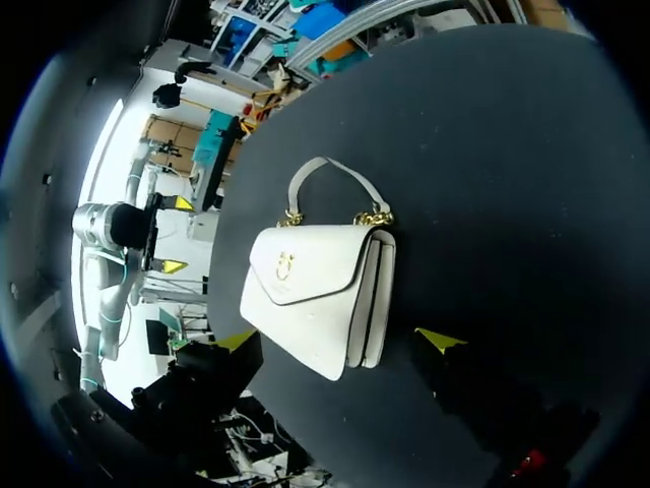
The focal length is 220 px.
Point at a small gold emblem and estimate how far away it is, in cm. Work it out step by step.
Pixel: (285, 263)
Endpoints: (280, 280), (287, 254)
Size in the image = sqrt((287 - 280)^2 + (280 - 254)^2) = 27 px
Actual size ≈ 2.8 cm
Depth = focal length * actual size / size in the image = 220 * 2.8 / 27 = 22.8 cm
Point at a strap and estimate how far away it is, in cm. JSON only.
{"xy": [310, 167], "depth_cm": 30.9}
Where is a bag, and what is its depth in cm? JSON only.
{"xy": [319, 280], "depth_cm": 18.1}
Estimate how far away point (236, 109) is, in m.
2.67
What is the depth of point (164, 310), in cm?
154.9
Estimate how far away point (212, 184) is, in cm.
115.4
